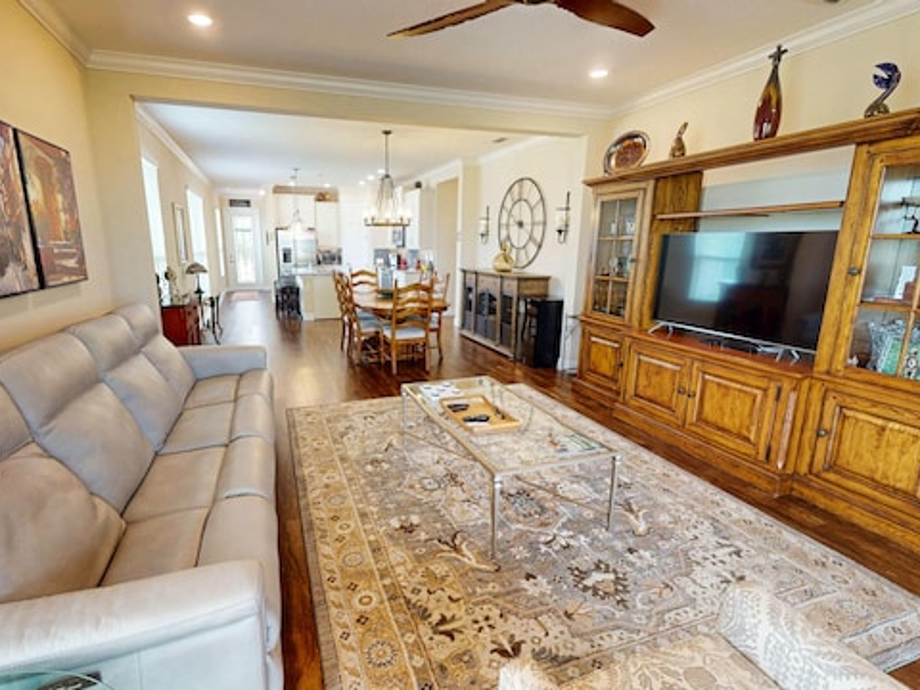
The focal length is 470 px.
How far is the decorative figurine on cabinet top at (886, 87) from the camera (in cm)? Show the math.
Edge pixels: (889, 61), (878, 115)
Actual size ≈ 26.1 cm
Apparent size = √((889 - 878)² + (115 - 61)²) = 55 px
Distance from the camera = focal length · actual size / apparent size = 470 · 26.1 / 55 = 223.0 cm
